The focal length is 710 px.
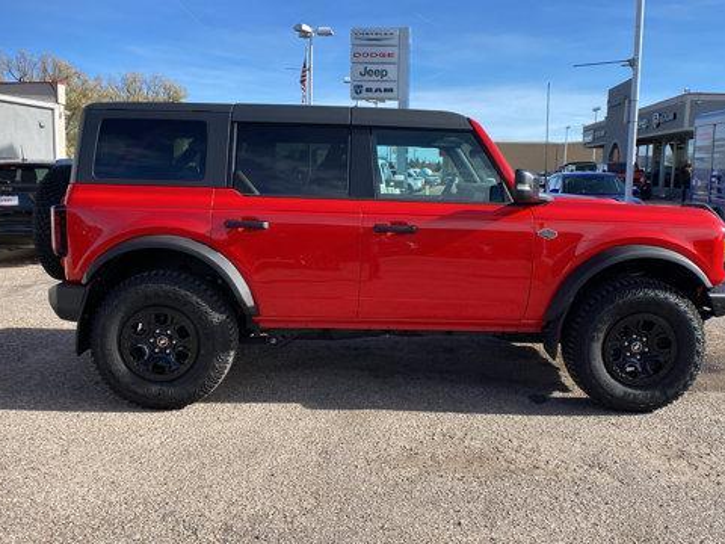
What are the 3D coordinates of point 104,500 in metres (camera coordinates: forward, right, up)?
(3.43, -1.22, -1.09)

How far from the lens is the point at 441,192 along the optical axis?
454 centimetres

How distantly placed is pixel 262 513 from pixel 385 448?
0.95 meters

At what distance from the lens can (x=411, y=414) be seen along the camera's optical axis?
4.55m

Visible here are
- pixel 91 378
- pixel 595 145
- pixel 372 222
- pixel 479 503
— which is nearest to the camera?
pixel 479 503

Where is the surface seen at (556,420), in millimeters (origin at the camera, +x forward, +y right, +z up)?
(4425, 1229, -941)

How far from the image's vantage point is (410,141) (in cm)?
460

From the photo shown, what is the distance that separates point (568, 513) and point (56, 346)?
4.63 meters

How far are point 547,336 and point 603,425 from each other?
66cm

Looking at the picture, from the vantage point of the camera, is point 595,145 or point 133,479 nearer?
point 133,479

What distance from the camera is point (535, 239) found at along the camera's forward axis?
444cm

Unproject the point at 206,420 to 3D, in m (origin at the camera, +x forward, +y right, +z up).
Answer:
(4.47, -0.97, -0.93)

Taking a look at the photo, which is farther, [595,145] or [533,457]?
[595,145]

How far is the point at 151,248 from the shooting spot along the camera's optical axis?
450 centimetres

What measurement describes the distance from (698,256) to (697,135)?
1237cm

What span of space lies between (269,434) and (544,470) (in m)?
1.61

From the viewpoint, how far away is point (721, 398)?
4.85 m

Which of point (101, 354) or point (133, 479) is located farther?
point (101, 354)

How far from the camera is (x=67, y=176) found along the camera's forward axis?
5117 mm

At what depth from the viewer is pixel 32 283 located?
937 centimetres

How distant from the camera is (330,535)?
3089mm

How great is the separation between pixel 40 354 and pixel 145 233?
215cm

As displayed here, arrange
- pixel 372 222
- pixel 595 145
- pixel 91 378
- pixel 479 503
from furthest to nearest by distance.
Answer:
1. pixel 595 145
2. pixel 91 378
3. pixel 372 222
4. pixel 479 503
